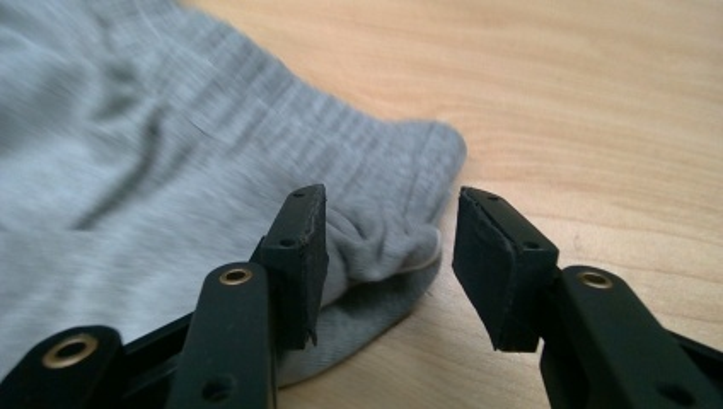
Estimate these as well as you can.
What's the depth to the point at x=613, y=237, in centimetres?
Depth: 14.2 centimetres.

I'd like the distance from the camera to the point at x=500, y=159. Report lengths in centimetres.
16.1 centimetres from the camera.

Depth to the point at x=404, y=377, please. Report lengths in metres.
Depth: 0.123 metres.

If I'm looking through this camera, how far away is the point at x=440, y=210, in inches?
Its depth is about 5.5 inches.

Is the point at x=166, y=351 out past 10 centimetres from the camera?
No

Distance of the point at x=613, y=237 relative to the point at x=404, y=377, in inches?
Around 3.8 inches.

